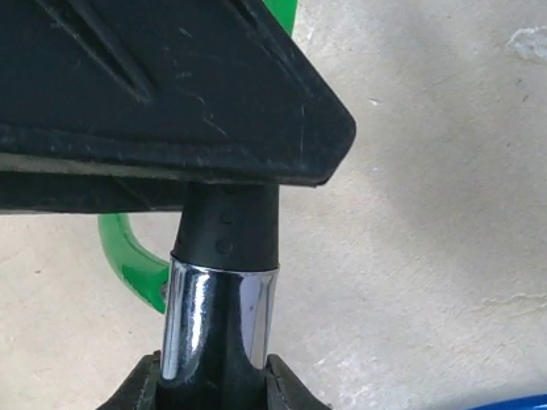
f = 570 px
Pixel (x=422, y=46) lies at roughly 24 cm from the camera.
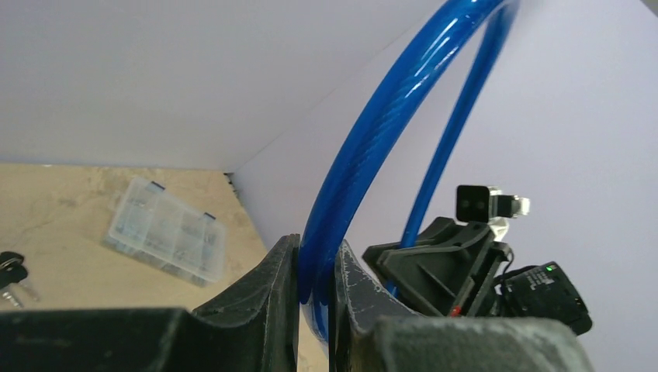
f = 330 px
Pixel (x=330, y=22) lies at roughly 60 cm from the camera.
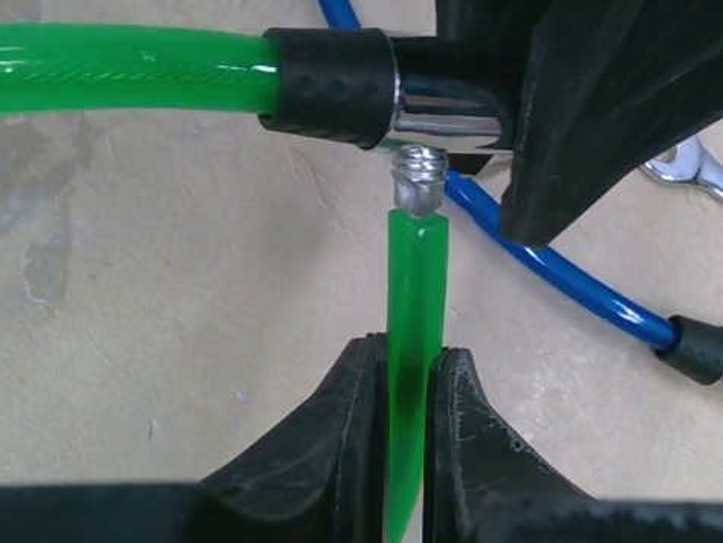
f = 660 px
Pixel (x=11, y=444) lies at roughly 22 cm from the camera.
